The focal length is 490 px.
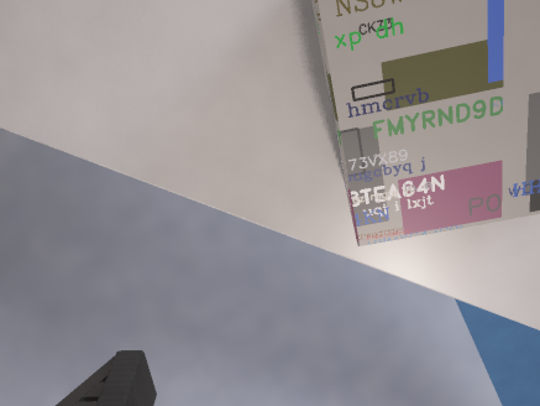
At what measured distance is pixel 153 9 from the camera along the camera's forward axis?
21.2cm

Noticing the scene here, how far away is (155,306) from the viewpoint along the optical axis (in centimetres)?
50.0

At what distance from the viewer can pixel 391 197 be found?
18.2cm

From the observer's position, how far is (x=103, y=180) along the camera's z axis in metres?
0.651

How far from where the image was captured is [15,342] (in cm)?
40.7

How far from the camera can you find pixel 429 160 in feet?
0.573

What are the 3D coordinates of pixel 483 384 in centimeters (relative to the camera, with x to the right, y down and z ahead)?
(27.9, 23.6, 61.0)

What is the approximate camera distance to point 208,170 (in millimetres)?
248

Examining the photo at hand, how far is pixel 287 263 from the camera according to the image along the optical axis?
2.171 ft

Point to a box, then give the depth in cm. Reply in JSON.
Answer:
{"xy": [538, 66], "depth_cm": 15.7}
